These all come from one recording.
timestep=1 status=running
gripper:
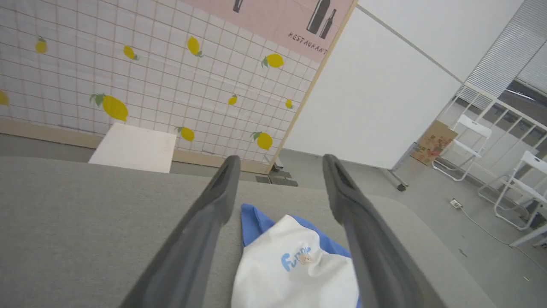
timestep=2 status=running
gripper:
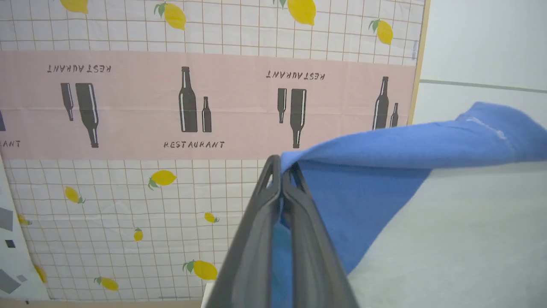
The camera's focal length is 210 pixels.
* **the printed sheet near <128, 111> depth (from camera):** 0.585m
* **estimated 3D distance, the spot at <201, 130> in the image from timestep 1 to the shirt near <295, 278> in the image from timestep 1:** 0.723m
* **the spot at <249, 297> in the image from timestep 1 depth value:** 0.256m
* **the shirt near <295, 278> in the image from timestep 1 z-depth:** 0.275m
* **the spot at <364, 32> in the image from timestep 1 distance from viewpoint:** 1.018m
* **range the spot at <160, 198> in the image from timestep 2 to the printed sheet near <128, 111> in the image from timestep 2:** 0.275m
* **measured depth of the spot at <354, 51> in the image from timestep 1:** 1.064m
